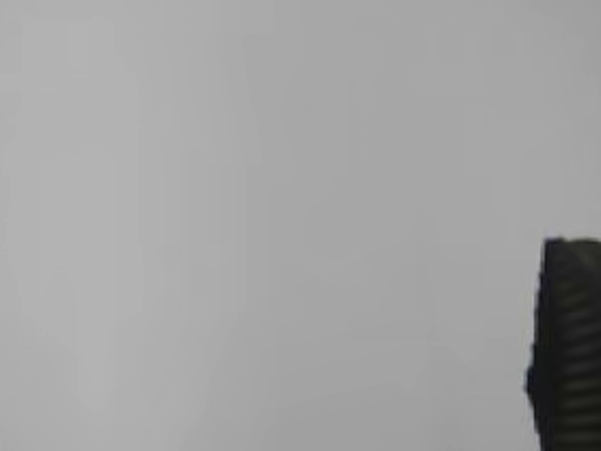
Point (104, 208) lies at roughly 15.2 in from the camera.
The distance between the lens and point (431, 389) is 14.2 in.
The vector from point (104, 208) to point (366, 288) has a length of 3.9 in.
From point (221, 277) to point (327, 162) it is 2.4 in.
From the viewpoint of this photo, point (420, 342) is 14.5 in away.
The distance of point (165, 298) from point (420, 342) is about 3.5 in.
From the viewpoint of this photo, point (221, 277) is 14.8 in away.
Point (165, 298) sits 14.7 in from the camera.
